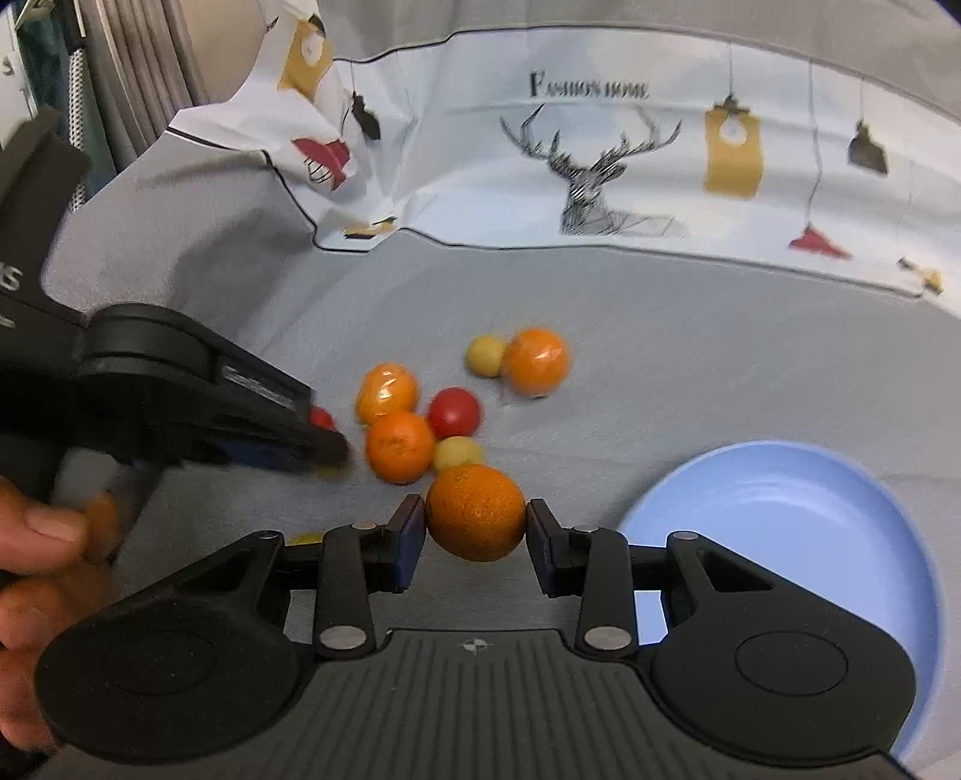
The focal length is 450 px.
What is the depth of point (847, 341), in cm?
26.2
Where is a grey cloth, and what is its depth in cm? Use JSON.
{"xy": [695, 356], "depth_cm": 27.7}
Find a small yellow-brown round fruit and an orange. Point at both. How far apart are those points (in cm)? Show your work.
Small yellow-brown round fruit: at (458, 450), depth ~ 23.0 cm
Orange: at (475, 504), depth ~ 13.4 cm
Difference across the image ~ 1.1 cm
Depth difference = 23.0 - 13.4 = 9.6 cm
Total distance = sqrt(difference across the image**2 + depth difference**2) = sqrt(1.1**2 + 9.6**2) = 9.7 cm
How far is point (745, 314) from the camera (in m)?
0.294
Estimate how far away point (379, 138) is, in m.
0.432
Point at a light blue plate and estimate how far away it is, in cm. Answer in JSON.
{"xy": [799, 510], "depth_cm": 19.0}
